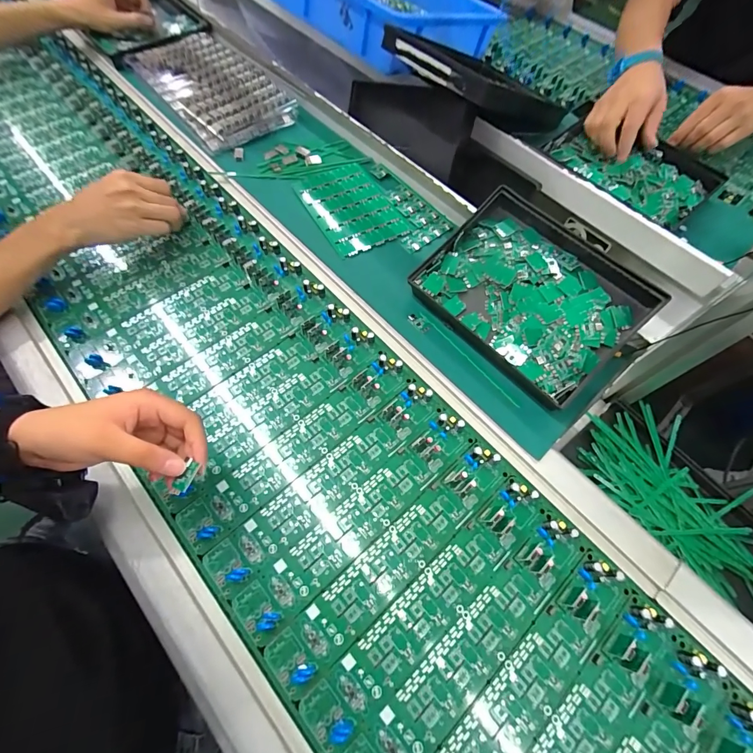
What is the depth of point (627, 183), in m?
0.576
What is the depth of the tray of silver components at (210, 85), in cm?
65.2
